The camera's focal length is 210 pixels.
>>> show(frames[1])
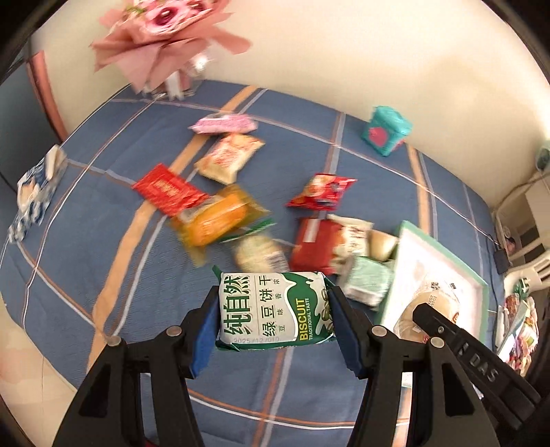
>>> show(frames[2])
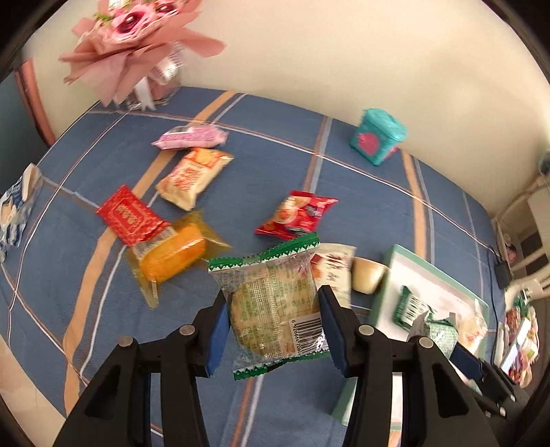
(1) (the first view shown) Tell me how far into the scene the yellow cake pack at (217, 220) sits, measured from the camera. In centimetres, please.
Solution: 22.2 cm
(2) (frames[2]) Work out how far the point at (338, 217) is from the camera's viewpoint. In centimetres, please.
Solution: 28.0 cm
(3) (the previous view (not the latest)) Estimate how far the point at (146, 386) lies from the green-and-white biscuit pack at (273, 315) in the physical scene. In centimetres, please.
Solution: 20.6 cm
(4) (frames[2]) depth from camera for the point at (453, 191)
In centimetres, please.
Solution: 39.3 cm
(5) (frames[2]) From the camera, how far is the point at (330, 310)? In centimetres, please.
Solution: 9.0 cm
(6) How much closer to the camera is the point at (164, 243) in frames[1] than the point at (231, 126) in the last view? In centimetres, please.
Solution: 9.1 cm
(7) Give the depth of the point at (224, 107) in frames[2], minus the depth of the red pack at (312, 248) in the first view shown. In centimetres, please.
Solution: 12.1 cm
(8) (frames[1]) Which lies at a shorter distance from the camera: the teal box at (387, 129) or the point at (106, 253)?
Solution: the point at (106, 253)
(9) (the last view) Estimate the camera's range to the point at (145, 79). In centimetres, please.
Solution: 25.1 cm
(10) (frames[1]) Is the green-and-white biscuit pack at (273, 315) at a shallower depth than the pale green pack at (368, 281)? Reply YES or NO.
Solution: YES
